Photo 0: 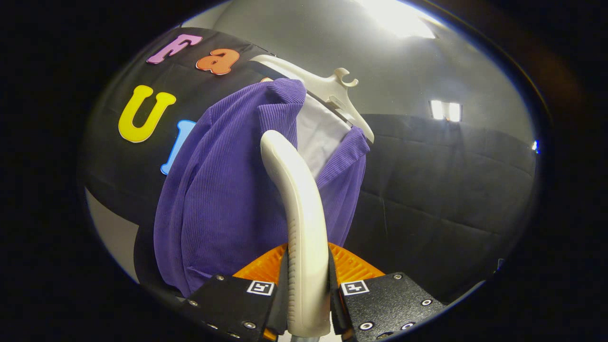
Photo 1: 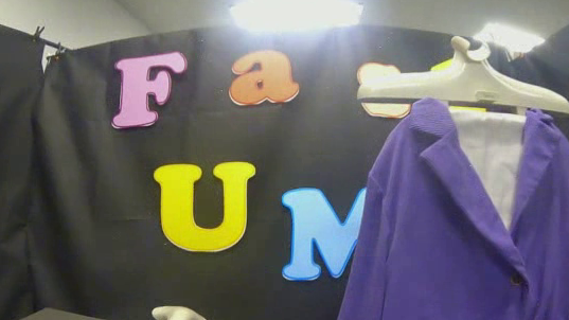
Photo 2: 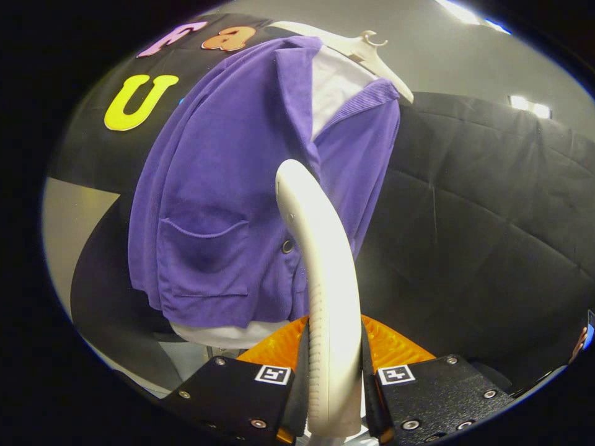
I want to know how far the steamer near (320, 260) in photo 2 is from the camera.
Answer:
~11.9 cm
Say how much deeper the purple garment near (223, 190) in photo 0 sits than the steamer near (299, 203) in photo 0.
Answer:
~5.9 cm
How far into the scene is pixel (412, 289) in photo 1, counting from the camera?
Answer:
~40.1 cm
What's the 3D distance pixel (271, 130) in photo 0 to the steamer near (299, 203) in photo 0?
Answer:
~10.5 cm
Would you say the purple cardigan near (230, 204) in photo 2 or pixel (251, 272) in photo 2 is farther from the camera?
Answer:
pixel (251, 272) in photo 2
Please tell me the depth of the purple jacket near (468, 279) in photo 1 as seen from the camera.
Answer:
~39.0 cm
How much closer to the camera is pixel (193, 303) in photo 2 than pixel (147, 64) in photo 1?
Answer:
84.2 cm
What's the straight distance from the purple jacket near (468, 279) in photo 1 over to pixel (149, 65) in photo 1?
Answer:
~116.4 cm
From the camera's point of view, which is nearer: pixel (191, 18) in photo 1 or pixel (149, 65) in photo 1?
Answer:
pixel (149, 65) in photo 1
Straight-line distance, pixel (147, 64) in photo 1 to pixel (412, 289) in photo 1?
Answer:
~113.1 cm
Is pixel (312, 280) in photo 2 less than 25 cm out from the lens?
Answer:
yes
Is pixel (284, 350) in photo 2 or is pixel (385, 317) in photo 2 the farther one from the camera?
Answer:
pixel (385, 317) in photo 2
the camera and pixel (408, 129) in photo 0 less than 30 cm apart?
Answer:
no
